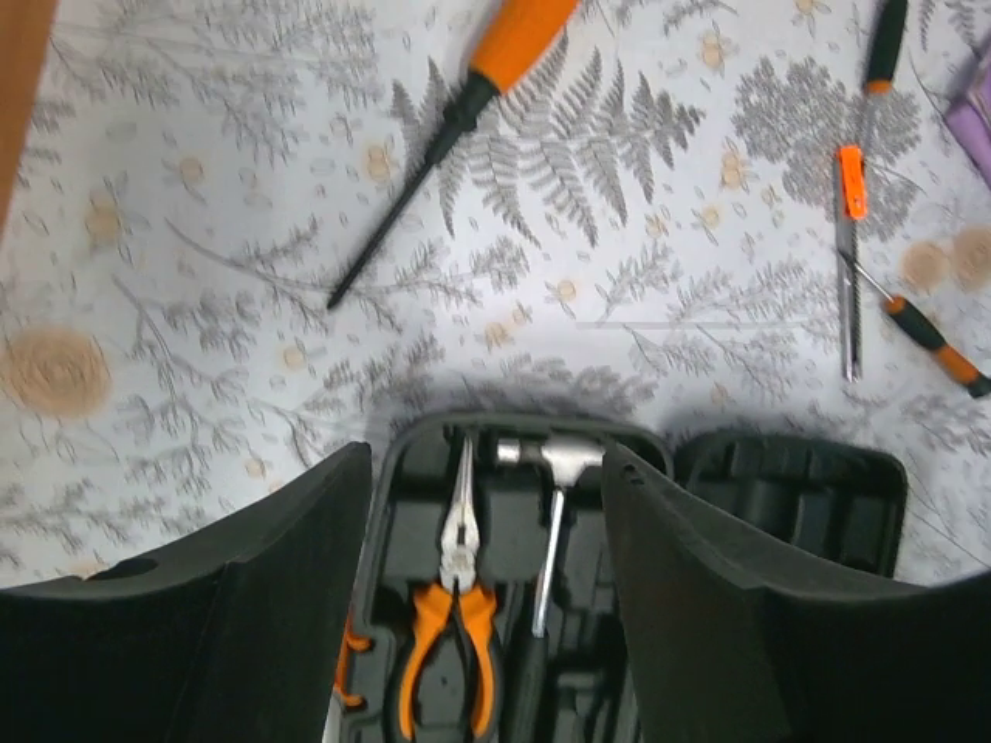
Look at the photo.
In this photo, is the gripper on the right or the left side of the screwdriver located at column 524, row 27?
Left
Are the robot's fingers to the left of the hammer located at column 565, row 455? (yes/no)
Yes
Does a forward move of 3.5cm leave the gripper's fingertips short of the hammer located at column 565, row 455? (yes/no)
Yes
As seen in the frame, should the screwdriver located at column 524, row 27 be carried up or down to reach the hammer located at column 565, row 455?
Down
